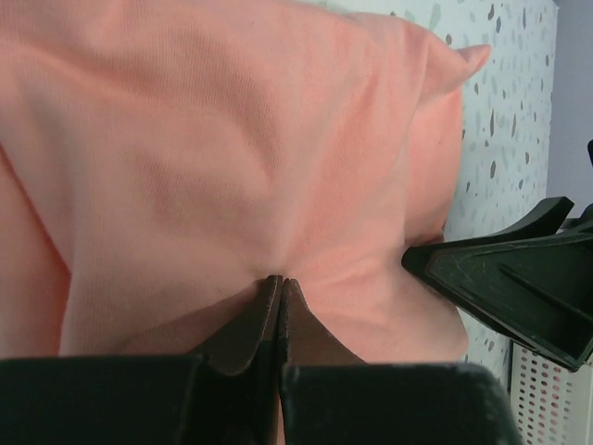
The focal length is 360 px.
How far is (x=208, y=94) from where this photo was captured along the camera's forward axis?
11.8 centimetres

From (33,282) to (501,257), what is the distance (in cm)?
19.3

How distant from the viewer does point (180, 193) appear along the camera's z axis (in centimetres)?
11.2

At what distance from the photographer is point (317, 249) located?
0.159 m

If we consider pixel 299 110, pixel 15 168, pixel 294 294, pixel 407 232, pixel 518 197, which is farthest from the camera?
pixel 518 197

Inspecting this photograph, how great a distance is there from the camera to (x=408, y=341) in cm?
20.9

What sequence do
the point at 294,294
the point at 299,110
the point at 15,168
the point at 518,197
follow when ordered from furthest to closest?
the point at 518,197 → the point at 299,110 → the point at 294,294 → the point at 15,168

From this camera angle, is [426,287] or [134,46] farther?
[426,287]

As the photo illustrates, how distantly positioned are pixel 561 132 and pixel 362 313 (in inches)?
21.75

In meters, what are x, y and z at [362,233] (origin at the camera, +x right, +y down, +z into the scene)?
(0.030, 0.004, 0.179)

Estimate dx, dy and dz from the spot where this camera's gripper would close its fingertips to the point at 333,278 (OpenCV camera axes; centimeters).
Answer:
(2.2, 0.0, 2.1)

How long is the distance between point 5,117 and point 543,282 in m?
0.221

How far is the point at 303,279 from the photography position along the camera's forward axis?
0.157m

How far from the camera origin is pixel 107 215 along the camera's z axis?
0.099 m

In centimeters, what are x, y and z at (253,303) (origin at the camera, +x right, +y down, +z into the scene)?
(-1.5, 2.4, 10.9)

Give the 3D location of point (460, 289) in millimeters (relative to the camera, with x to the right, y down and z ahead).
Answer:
(81, 33, 183)

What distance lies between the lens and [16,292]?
3.65 inches

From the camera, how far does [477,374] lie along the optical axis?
0.106 feet

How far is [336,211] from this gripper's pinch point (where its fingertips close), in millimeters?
41

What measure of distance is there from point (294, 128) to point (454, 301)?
13.4 cm

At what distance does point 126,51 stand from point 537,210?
0.254 metres

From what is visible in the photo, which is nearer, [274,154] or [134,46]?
[134,46]

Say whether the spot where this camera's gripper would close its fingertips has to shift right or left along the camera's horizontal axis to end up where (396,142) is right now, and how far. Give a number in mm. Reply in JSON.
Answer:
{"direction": "right", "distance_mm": 57}

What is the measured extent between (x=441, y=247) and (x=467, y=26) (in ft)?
0.650

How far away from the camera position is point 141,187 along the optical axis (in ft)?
0.345

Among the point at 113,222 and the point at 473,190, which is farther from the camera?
the point at 473,190

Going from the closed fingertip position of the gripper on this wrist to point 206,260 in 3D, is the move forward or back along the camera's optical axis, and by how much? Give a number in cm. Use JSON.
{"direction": "back", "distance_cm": 2.9}
